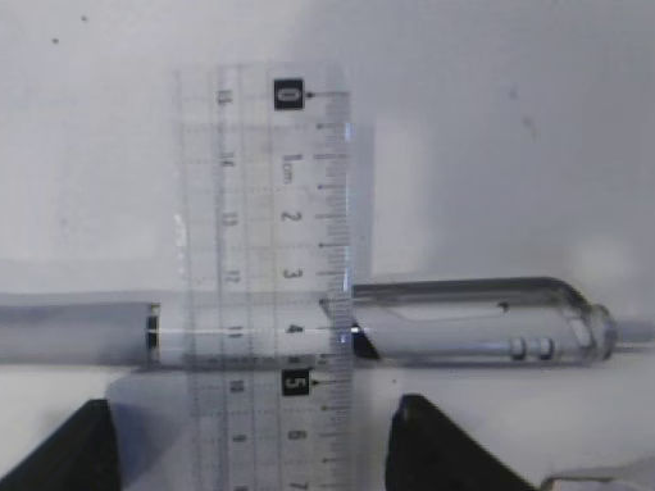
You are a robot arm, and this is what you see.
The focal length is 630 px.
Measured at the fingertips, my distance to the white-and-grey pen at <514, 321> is 5.2 centimeters.
